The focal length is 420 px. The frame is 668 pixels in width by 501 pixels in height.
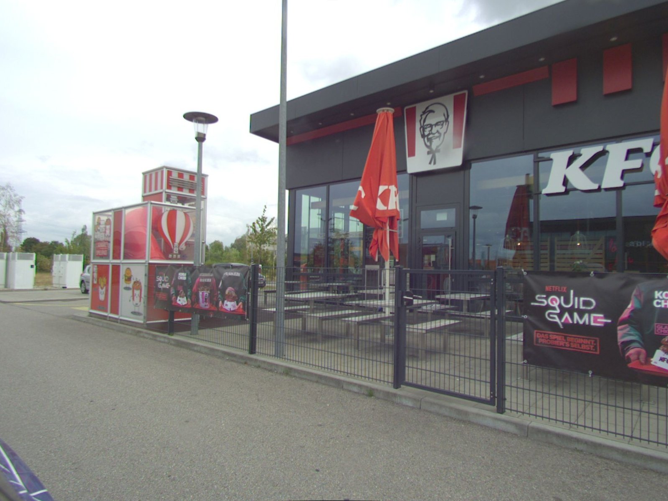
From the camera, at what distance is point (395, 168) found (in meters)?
7.90

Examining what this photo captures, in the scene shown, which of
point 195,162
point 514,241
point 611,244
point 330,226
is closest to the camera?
point 195,162

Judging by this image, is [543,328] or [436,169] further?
[436,169]

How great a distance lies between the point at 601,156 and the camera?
916cm

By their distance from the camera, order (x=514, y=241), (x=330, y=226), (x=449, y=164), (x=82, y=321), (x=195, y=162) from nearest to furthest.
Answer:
(x=195, y=162) → (x=82, y=321) → (x=449, y=164) → (x=514, y=241) → (x=330, y=226)

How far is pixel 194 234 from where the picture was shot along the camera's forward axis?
9511 mm

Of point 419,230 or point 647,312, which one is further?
point 419,230

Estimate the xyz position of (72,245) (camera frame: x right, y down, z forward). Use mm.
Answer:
(-34130, -597, 54476)

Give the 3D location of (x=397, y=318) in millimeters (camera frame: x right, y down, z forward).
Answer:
(1631, 1699, 10758)

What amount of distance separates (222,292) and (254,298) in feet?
2.23

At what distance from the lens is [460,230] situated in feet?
36.5

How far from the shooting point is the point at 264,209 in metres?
29.3

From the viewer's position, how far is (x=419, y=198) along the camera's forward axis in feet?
39.2

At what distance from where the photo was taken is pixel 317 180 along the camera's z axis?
14.5m

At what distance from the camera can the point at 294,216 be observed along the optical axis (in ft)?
50.8

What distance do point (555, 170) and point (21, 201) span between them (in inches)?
1966

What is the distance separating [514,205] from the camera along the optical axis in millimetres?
14021

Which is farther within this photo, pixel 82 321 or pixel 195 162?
pixel 82 321

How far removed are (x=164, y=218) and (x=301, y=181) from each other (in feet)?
18.5

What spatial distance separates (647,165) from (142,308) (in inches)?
424

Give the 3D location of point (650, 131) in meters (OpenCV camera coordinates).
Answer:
(6.56, -2.39, 8.61)

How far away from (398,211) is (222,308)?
350cm

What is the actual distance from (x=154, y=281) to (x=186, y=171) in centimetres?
367
